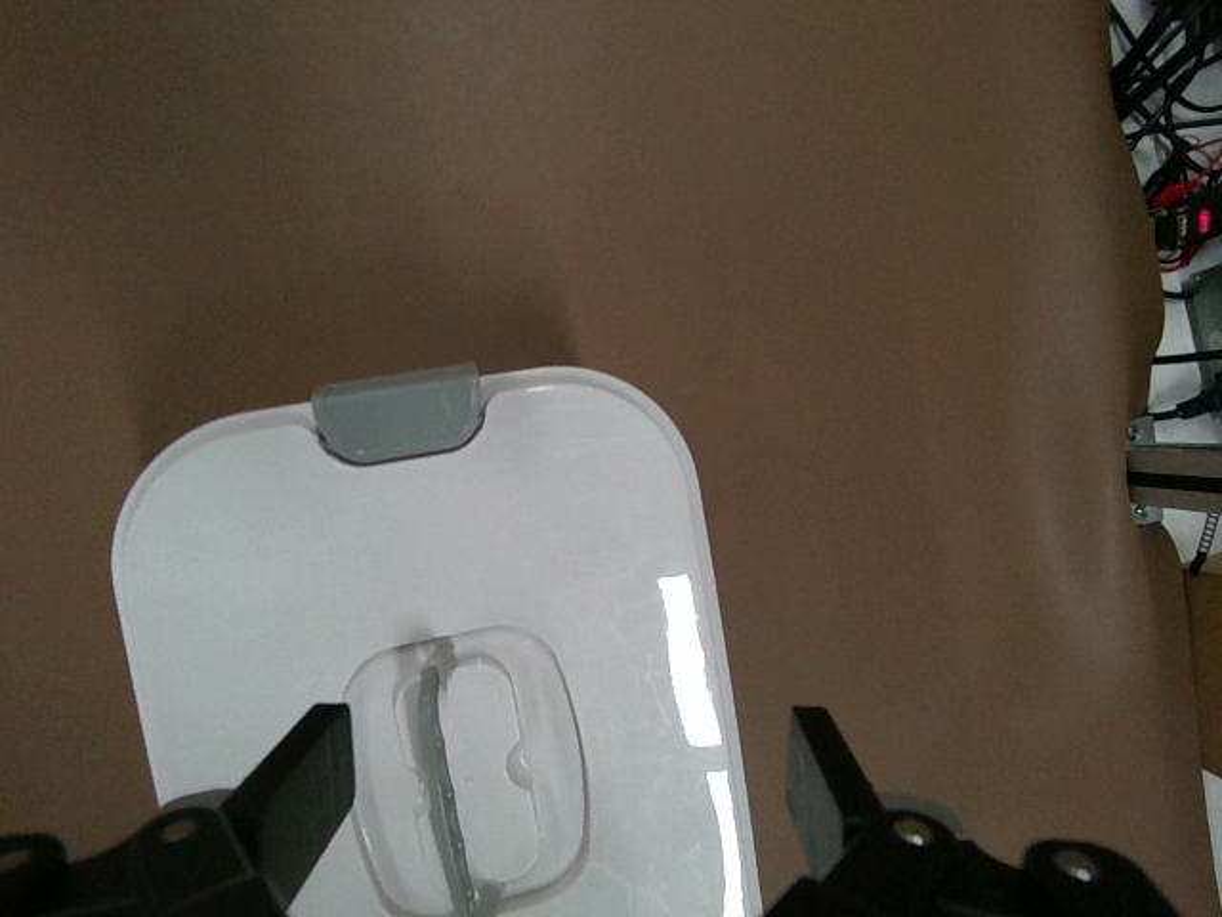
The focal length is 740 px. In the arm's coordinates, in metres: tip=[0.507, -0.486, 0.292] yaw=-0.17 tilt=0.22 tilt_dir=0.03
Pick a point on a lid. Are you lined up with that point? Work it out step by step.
Lid: at (503, 600)
Going straight down, the gripper lands at: (518, 601)
Gap right in the image ≈ -0.006 m
Gap up in the image ≈ 0.001 m
Image right, in the arm's axes = (cos(yaw), sin(yaw)) = (cos(-0.17), sin(-0.17)) = (0.986, -0.169)
Image up, in the arm's axes = (-sin(yaw), cos(yaw)) = (0.169, 0.986)
Move = gap right × image right + gap up × image up = -0.006 × (0.986, -0.169) + 0.001 × (0.169, 0.986) = (-0.006, 0.002) m
New position = tip + move = (0.507, -0.486) + (-0.006, 0.002) = (0.501, -0.484) m
Length of the move = √((-0.006)² + 0.002²) = 0.006 m
Lined up (within 0.02 m)? 0.006 < 0.02, so yes
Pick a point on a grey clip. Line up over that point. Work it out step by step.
Grey clip: at (388, 419)
Going straight down, the gripper lands at: (518, 601)
Gap right in the image ≈ -0.049 m
Gap up in the image ≈ 0.077 m
Image right, in the arm's axes = (cos(yaw), sin(yaw)) = (cos(-0.17), sin(-0.17)) = (0.986, -0.169)
Image up, in the arm's axes = (-sin(yaw), cos(yaw)) = (0.169, 0.986)
Move = gap right × image right + gap up × image up = -0.049 × (0.986, -0.169) + 0.077 × (0.169, 0.986) = (-0.035, 0.084) m
New position = tip + move = (0.507, -0.486) + (-0.035, 0.084) = (0.472, -0.402) m
Length of the move = √((-0.035)² + 0.084²) = 0.091 m
Lined up before moving (within 0.02 m)? 0.091 ≥ 0.02, so no
